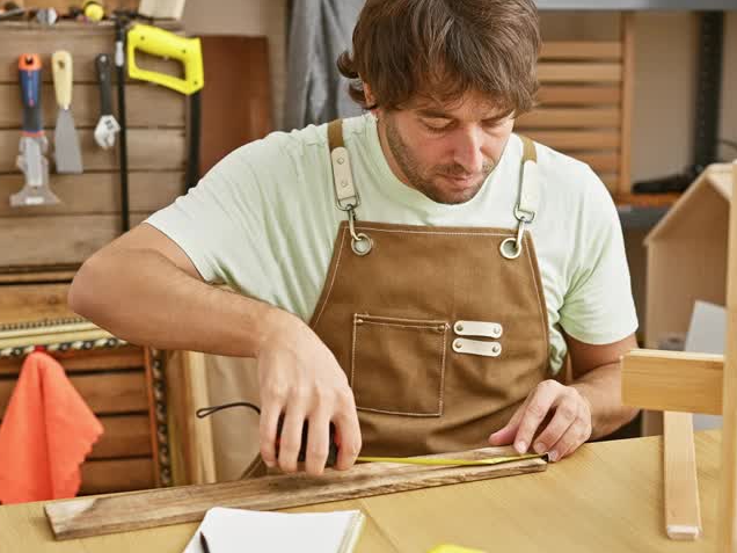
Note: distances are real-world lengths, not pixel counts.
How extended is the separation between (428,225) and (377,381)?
235mm

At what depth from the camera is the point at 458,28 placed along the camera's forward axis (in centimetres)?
159

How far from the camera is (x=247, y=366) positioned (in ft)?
9.58

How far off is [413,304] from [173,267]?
0.34 m

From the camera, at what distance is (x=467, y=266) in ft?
5.91

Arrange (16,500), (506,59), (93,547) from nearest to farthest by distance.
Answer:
1. (93,547)
2. (506,59)
3. (16,500)

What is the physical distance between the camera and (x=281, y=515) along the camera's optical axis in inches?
49.2

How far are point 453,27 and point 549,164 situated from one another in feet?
1.25

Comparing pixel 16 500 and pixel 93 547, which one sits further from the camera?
pixel 16 500

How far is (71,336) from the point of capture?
2689 mm

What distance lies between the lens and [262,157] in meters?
1.88

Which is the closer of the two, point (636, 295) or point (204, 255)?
point (204, 255)

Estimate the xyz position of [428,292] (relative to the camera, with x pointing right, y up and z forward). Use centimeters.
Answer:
(8, -2, 180)

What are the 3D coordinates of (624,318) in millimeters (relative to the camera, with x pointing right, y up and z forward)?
(394, -64, 1943)

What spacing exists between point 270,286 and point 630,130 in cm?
187

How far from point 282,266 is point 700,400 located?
0.84 m

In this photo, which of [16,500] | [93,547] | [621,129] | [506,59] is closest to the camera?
[93,547]

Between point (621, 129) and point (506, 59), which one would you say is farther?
point (621, 129)

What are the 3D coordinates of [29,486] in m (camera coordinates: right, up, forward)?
(-0.67, -0.42, 2.60)

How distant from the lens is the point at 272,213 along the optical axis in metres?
1.87

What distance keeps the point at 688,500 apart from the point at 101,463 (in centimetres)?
176

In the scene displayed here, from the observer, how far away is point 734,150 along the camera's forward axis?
357 cm

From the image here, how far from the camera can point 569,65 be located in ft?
10.8
